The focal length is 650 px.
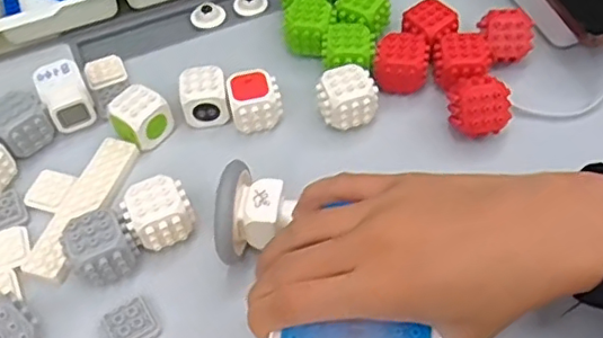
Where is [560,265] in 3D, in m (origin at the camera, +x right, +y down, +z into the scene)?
(0.105, 0.039, 0.259)

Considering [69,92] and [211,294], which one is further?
[69,92]

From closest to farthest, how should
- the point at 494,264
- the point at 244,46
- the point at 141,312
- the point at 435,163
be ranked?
the point at 494,264, the point at 141,312, the point at 435,163, the point at 244,46

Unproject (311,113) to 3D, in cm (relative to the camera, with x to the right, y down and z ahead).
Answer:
(0.7, -3.9, 45.3)

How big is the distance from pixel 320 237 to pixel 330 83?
0.493 ft

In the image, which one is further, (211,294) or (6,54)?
(6,54)

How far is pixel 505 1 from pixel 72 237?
370mm

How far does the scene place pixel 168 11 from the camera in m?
0.536

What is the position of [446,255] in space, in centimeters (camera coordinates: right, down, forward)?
(6.1, 3.6, 27.0)

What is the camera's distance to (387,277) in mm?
277

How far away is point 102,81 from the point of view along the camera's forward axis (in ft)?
1.575

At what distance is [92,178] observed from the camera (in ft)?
1.409

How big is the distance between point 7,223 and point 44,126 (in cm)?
6.8

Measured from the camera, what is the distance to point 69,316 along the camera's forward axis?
379 mm

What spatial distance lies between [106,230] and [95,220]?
0.010 meters

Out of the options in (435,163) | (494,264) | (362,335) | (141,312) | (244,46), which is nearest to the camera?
(494,264)

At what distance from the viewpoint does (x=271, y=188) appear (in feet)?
1.214

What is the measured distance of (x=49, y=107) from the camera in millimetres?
440

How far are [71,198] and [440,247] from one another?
253 millimetres

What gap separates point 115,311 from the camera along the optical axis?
370 mm

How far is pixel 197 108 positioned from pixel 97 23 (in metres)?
0.148

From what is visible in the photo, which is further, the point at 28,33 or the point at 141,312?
the point at 28,33

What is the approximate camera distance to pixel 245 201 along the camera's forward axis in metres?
0.365
